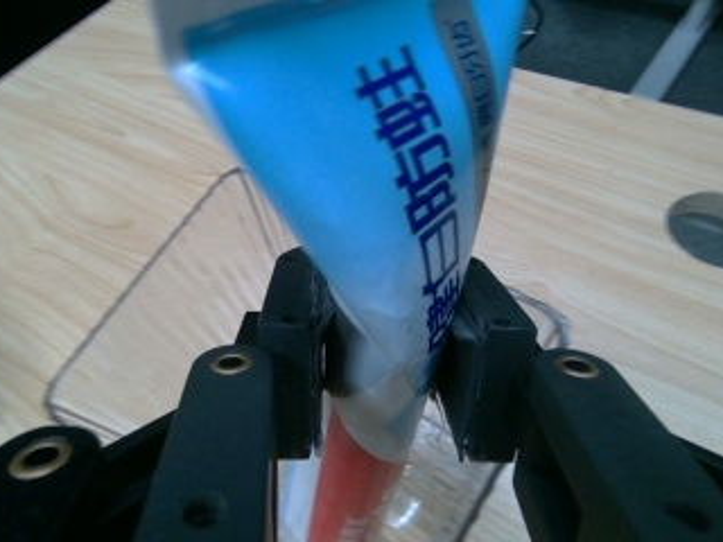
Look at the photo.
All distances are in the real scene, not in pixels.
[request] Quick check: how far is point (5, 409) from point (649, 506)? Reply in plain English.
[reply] 29.4 cm or so.
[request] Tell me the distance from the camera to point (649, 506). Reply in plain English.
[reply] It's roughly 5.1 cm from the lens.
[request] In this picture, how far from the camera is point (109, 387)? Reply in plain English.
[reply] I'd estimate 24.5 cm.
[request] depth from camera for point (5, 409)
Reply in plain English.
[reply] 24.5 cm, roughly.
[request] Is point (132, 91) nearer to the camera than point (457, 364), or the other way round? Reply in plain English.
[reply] The closer one is point (457, 364).
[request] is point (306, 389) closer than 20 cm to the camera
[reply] yes
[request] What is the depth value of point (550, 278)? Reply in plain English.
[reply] It's roughly 25.2 cm from the lens.
